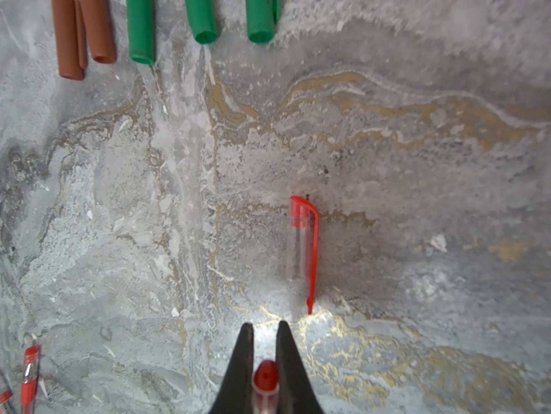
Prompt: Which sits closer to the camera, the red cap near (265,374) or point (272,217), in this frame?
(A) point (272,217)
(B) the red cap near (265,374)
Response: (B) the red cap near (265,374)

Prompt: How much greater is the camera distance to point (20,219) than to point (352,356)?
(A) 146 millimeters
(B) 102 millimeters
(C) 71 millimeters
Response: (C) 71 millimeters

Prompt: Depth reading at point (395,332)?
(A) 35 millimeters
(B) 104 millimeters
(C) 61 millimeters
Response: (B) 104 millimeters

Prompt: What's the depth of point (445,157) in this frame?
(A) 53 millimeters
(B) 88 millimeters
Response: (B) 88 millimeters

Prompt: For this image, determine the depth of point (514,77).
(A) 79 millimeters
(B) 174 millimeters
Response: (A) 79 millimeters

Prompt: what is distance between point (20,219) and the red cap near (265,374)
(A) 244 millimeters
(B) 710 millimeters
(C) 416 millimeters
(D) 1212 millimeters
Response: (A) 244 millimeters

